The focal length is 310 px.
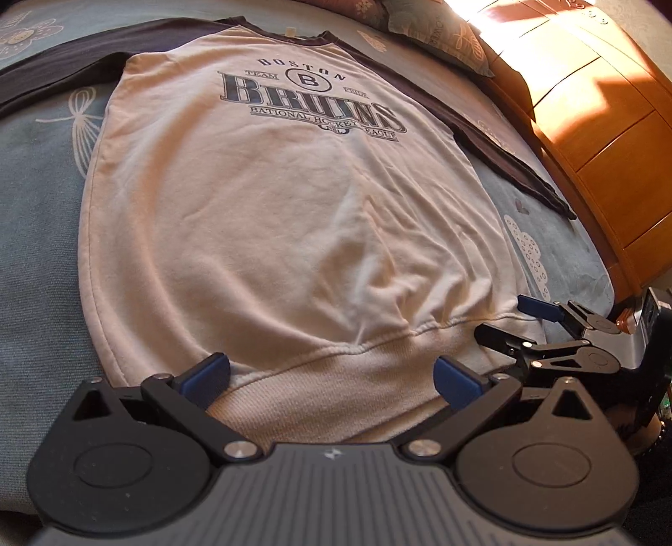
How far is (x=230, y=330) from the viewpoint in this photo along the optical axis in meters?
0.152

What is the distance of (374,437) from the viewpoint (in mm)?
161

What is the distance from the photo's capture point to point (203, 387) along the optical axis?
0.349 ft

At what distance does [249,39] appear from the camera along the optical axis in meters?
0.331

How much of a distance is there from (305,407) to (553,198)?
646mm

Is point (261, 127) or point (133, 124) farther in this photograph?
point (261, 127)

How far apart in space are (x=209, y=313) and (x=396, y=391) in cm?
11.5

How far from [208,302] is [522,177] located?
0.606 m

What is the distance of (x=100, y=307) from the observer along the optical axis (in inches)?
4.66

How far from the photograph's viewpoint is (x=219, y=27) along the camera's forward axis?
0.323 meters

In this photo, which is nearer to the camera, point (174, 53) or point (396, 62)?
point (174, 53)

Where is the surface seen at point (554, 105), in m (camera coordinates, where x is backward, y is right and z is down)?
(-0.670, 0.686, -0.554)

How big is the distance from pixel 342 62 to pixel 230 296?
1.397 ft

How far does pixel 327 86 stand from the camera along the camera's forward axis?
339 millimetres

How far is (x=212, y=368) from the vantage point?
0.115 m

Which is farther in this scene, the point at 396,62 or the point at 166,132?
the point at 396,62

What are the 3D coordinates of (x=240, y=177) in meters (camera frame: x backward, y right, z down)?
(-0.206, -0.066, -0.075)

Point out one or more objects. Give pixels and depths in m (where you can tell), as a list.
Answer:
- wooden cabinet (596, 109)
- cream sweatshirt (273, 219): 0.202 m
